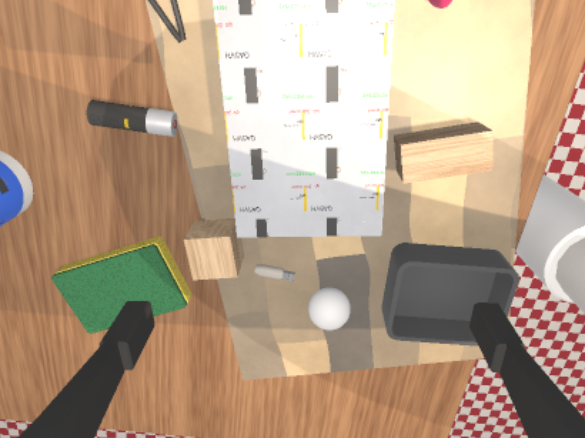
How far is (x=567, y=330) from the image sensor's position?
1.52 metres

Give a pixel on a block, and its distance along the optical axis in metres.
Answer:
(444, 151), 0.357 metres

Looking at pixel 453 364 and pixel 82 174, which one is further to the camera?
pixel 453 364

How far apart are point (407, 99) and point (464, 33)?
66mm

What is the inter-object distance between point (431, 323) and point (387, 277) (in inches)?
2.78

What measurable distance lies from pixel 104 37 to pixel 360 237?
0.28m

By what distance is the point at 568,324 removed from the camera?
151.0 cm

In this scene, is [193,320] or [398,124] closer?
[398,124]

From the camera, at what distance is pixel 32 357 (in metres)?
0.51

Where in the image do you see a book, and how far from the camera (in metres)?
(306,111), 0.355 metres

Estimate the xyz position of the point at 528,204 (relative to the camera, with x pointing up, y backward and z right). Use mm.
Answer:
(13, -410, 226)

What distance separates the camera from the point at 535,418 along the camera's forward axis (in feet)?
0.29

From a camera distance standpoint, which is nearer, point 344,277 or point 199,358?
point 344,277

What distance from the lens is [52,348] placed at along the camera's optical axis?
19.98 inches

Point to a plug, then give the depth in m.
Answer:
[274,273], 0.441 m

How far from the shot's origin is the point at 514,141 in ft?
1.27

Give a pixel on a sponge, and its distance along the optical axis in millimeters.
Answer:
[121, 281], 437 millimeters

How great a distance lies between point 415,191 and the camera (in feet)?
1.35

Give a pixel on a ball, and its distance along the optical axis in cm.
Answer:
[328, 308], 42.1 cm

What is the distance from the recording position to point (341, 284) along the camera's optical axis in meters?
0.45

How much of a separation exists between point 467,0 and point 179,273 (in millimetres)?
356

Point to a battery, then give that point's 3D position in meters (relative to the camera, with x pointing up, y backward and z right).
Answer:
(131, 117), at (0.084, -0.377, -0.133)

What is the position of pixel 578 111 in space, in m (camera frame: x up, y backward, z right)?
(0.304, -1.227, 0.816)
